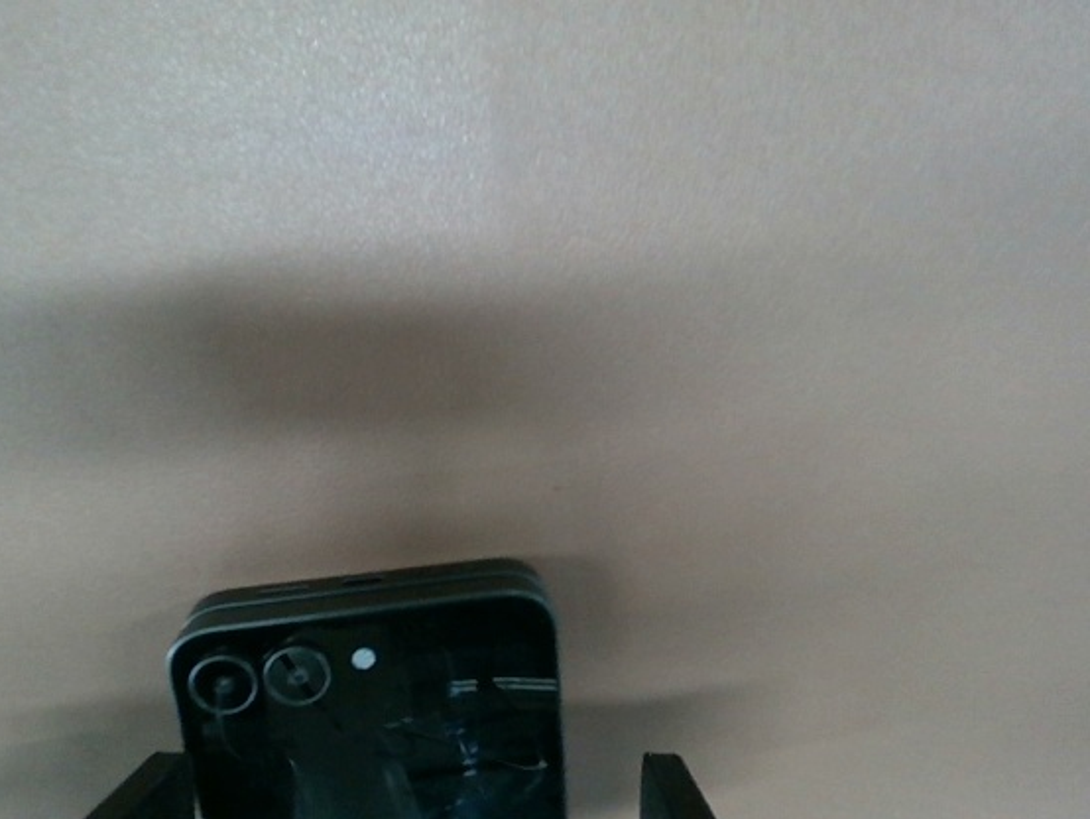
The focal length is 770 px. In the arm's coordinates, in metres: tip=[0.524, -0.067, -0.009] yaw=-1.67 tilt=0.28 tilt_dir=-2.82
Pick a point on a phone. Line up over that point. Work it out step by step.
Phone: at (382, 756)
Going straight down, the gripper lands at: (418, 769)
Offset right in the picture ≈ -0.007 m
Offset up in the picture ≈ 0.015 m
Picture right, in the arm's axes = (cos(yaw), sin(yaw)) = (cos(-1.67), sin(-1.67)) = (-0.099, -0.995)
Picture up, in the arm's axes = (-sin(yaw), cos(yaw)) = (0.995, -0.099)
Move = offset right × picture right + offset up × picture up = -0.007 × (-0.099, -0.995) + 0.015 × (0.995, -0.099) = (0.016, 0.005) m
New position = tip + move = (0.524, -0.067) + (0.016, 0.005) = (0.540, -0.062) m
Length of the move = √(0.016² + 0.005²) = 0.017 m
Lined up to begin with (within 0.02 m)? 0.017 < 0.02, so yes
